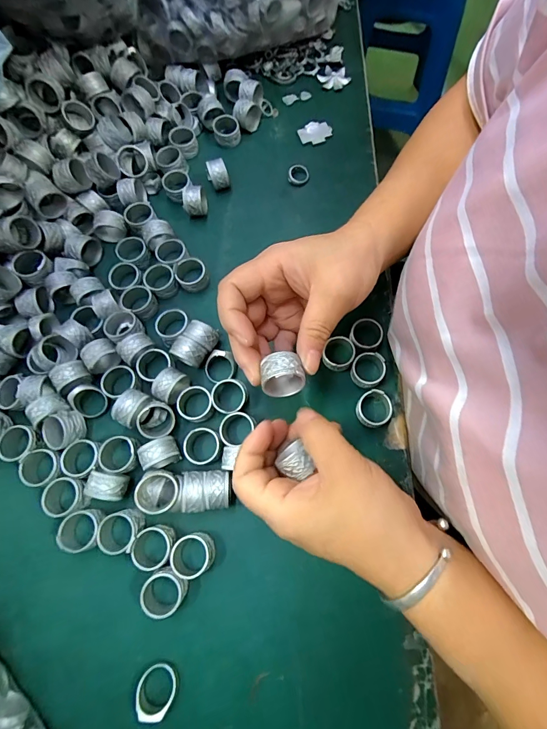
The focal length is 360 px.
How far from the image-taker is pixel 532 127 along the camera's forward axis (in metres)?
0.15

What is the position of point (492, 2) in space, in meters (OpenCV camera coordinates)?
(0.846, -1.395, 1.209)

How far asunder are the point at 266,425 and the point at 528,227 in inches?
7.15

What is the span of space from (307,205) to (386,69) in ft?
3.73

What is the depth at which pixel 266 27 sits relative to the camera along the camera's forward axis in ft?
1.11

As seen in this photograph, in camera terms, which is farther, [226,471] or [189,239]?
[189,239]

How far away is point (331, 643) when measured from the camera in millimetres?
257

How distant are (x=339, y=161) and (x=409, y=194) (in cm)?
15.8

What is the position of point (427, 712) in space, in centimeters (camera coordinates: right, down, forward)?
(10.4, 22.7, 23.8)

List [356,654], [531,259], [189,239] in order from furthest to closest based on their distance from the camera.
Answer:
[189,239] > [356,654] > [531,259]

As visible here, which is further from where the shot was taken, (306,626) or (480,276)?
(306,626)

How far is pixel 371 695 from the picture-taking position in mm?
245

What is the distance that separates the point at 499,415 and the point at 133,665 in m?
0.29

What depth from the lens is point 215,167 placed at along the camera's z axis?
1.141ft

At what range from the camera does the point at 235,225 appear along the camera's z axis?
0.36 m

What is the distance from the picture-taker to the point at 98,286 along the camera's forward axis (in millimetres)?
331

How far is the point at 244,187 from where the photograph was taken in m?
0.37

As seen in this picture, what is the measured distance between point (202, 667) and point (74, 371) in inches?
9.21

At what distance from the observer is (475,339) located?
0.627ft

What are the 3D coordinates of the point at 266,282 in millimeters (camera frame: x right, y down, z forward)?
(-2, -53, 224)

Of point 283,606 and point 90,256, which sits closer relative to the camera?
point 283,606

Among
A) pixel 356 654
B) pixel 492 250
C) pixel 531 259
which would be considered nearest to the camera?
pixel 531 259

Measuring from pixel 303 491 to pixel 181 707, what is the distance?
0.583ft
